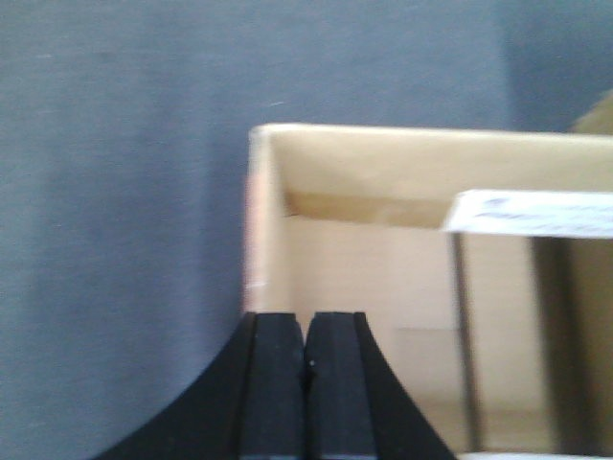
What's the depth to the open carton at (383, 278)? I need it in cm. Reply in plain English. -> Seen from the camera, the open carton at (383, 278) lies at a depth of 29.5 centimeters.
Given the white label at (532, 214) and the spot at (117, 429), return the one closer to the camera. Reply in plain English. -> When the white label at (532, 214) and the spot at (117, 429) are compared by distance to the camera, the closer is the white label at (532, 214).
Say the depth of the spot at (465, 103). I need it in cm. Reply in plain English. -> The z-distance from the camera to the spot at (465, 103) is 34.5 centimeters.
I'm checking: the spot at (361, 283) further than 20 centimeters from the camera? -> Yep
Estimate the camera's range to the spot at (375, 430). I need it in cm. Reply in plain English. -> The spot at (375, 430) appears at a camera distance of 7.2 centimeters.
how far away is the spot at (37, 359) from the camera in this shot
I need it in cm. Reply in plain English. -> From the viewpoint of this photo, the spot at (37, 359) is 28.6 centimeters away.
